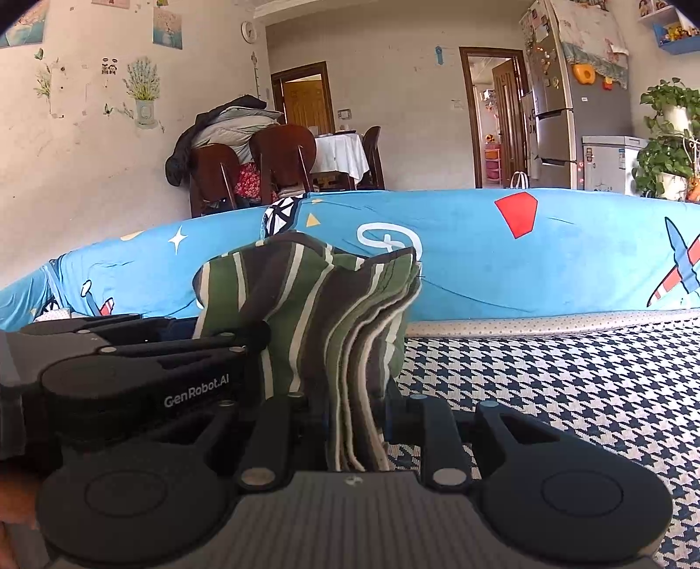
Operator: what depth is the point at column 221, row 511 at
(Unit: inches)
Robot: Around 1.8 in
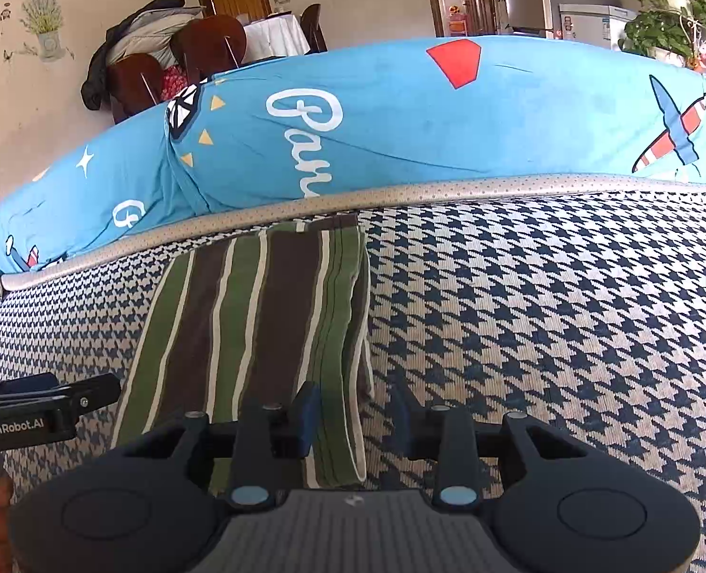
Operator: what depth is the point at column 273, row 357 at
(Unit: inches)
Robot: Around 8.3 in
